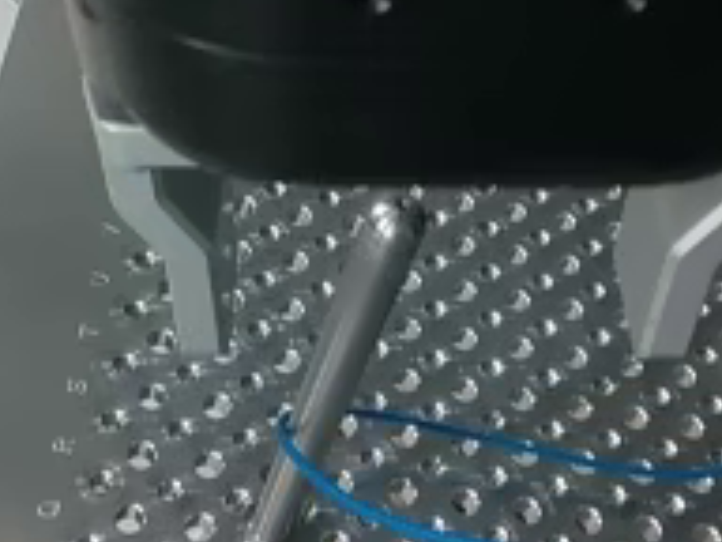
line length pixel (156,314) to the upright post @ (332,359) (millimetres) ... 140
camera-to-upright post @ (332,359) distance (millimetres) ... 239
direct distance pixel (107,434)–pixel (133,540) (millimetres) ... 34
d(pixel (287,498), pixel (520,269)) (millimetres) ... 147
pixel (107,434) depth (from camera) (millimetres) ... 339
deeper of pixel (133,540) and pixel (520,269) ... pixel (520,269)
est. distance pixel (310,540) to pixel (456,513) (millimetres) ... 47
